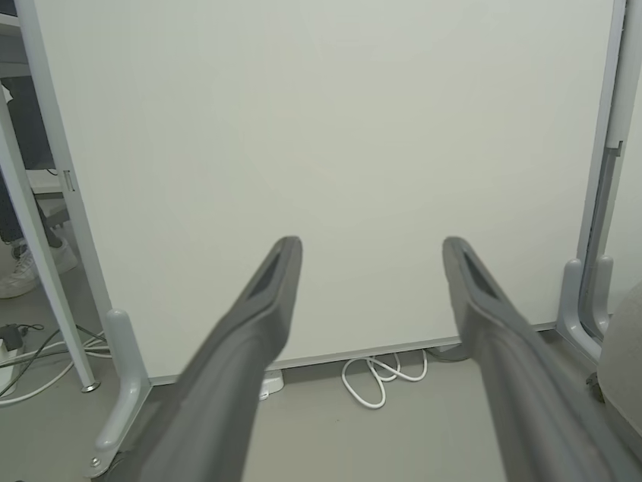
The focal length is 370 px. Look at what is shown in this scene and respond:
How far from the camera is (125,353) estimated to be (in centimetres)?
80.1

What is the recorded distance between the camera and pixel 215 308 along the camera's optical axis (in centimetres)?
78.2

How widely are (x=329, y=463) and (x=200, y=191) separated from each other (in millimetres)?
534

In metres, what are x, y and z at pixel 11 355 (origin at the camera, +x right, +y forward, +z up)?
(-0.798, 1.082, -0.296)

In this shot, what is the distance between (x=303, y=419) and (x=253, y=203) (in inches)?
17.50

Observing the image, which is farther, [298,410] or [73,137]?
[298,410]

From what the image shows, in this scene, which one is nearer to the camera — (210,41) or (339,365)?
(210,41)

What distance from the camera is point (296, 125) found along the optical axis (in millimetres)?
651

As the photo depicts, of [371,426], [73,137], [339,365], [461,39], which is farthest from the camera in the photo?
[339,365]

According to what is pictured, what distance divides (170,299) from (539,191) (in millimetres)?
765

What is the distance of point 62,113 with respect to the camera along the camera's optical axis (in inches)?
25.42

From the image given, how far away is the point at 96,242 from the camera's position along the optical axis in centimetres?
72.9

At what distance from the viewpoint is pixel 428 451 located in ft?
2.181

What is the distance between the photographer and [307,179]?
2.254 feet

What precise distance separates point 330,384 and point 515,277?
1.569ft

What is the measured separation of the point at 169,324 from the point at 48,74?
18.72 inches

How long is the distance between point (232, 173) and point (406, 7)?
0.409 metres

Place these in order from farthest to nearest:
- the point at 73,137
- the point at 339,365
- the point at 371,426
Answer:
the point at 339,365, the point at 371,426, the point at 73,137

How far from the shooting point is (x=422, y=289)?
776mm

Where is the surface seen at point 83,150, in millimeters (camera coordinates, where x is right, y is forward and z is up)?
(-389, 667, 151)

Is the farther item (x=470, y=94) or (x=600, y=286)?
(x=600, y=286)

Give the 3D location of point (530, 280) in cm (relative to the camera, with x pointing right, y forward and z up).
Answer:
(47.0, 77.5, -9.2)

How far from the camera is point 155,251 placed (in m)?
0.736
